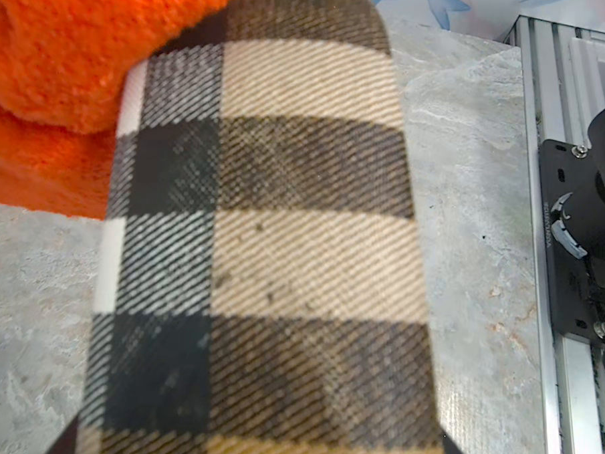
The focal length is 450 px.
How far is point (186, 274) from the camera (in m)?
0.075
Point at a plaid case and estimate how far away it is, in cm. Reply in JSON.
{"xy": [257, 438], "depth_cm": 6.7}
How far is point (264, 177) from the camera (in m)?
0.079
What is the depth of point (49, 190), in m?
0.116
